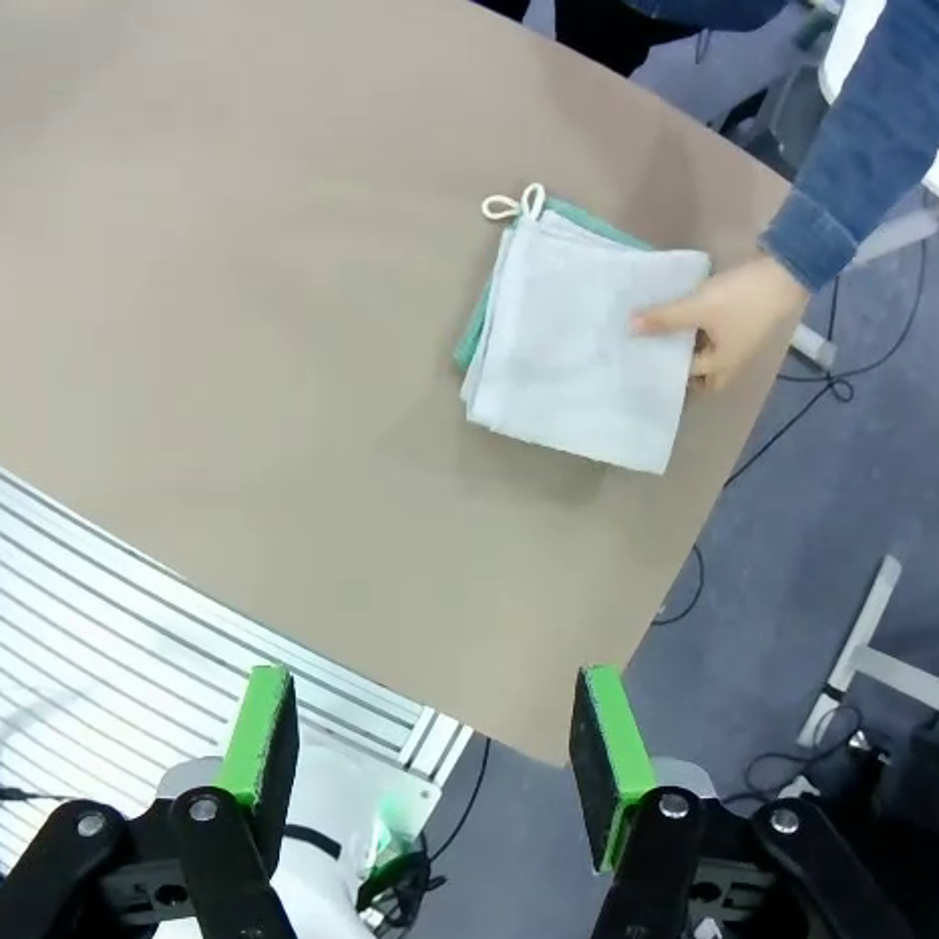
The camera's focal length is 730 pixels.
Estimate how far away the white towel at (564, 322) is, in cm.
58.3
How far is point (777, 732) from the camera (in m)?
1.575
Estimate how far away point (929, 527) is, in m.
1.569
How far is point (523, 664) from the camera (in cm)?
62.1
